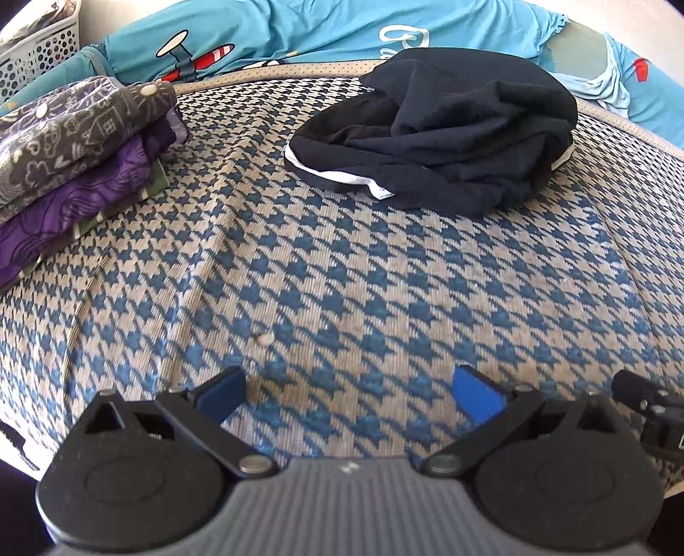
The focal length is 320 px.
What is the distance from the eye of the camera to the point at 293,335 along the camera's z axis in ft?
0.541

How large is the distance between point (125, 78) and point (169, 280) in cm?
53.3

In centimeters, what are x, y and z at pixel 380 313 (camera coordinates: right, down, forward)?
(1.7, 0.9, 17.3)

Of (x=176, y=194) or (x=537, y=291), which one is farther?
(x=176, y=194)

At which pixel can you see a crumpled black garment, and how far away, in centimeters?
[432, 128], 20.6 centimeters

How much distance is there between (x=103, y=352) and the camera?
154 mm

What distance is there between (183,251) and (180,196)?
0.075 m

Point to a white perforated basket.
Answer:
(38, 46)

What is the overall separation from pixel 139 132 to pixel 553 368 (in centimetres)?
37.7

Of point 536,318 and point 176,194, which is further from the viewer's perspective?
point 176,194

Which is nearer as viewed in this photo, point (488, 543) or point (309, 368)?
point (488, 543)

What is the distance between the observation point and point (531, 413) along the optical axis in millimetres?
75

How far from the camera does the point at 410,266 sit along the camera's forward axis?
19.1cm

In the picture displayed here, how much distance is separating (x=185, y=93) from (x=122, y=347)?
0.444m

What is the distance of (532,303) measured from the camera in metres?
0.173

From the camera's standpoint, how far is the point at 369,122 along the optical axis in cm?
26.3

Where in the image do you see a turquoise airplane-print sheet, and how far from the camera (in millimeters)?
[278,30], 350 millimeters

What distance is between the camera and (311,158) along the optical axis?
0.232 metres

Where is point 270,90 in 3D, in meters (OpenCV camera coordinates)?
(-0.104, -0.270, 0.348)

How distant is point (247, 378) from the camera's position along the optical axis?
15.2 centimetres
